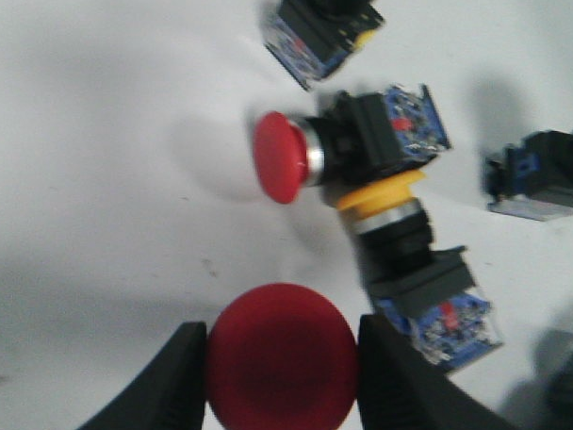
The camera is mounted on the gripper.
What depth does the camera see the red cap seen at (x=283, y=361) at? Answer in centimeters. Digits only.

9.6

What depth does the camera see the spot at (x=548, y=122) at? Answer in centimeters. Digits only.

24.7

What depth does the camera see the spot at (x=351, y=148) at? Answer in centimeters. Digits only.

17.2

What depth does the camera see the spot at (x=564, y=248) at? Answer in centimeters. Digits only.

23.2

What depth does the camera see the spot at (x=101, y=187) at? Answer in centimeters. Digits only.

18.2

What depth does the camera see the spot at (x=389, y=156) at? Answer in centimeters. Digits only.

17.2

